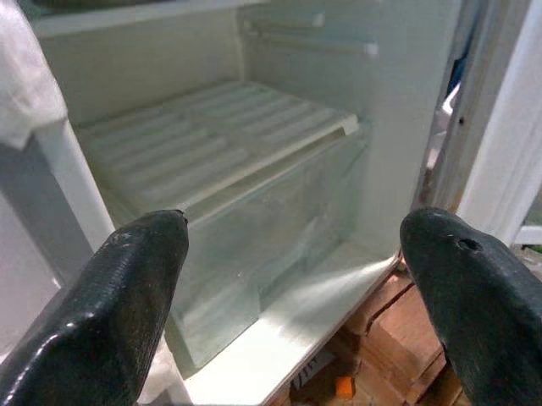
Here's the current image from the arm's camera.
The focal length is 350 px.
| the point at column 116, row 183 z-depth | 31.5 centimetres |
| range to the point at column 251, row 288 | 43.7 centimetres |
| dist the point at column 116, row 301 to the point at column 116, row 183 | 28.3 centimetres |
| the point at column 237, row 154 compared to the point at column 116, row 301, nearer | the point at column 116, row 301 |
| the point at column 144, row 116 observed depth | 41.9 centimetres |
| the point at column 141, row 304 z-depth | 6.8 centimetres |
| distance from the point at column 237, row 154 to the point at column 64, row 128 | 23.2 centimetres |
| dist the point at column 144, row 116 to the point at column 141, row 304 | 39.7 centimetres |
